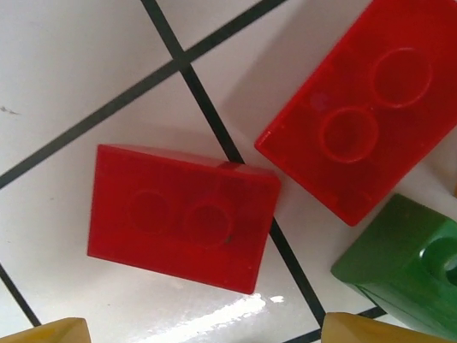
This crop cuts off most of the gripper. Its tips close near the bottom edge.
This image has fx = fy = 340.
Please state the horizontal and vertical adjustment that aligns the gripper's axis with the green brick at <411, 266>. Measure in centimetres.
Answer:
It needs 4.9 centimetres to the right and 2.5 centimetres up.
